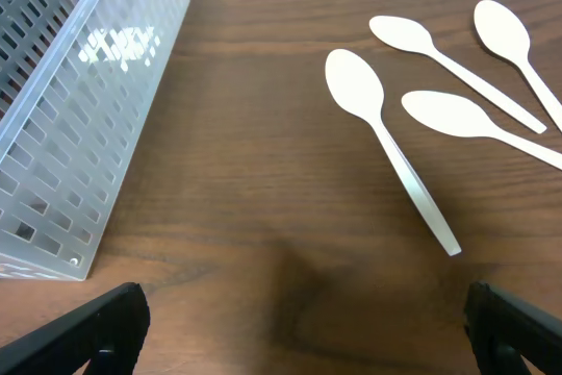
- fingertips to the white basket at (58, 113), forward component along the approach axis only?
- Projected onto the approach axis, the distance from the fingertips to the white basket comes to 98 mm.
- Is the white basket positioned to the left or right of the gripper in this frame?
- Relative to the gripper, the white basket is on the left.
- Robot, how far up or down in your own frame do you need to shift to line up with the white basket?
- For the arm to point straight at the white basket, its up/down shift in the gripper's own frame is 34 mm up.
